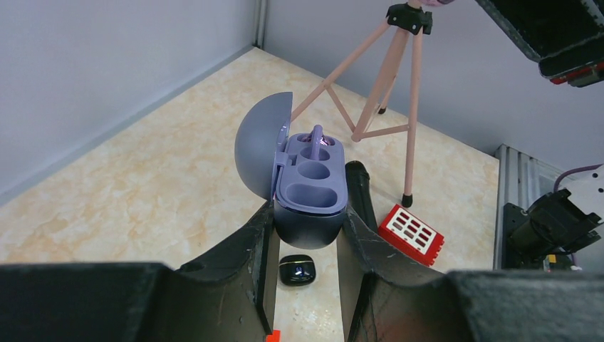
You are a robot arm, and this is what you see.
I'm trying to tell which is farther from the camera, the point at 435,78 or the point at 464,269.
the point at 435,78
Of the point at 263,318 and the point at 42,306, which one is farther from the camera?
the point at 263,318
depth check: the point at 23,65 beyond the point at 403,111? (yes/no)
no
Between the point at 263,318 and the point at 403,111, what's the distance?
80.2 centimetres
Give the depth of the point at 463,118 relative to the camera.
78.7 centimetres
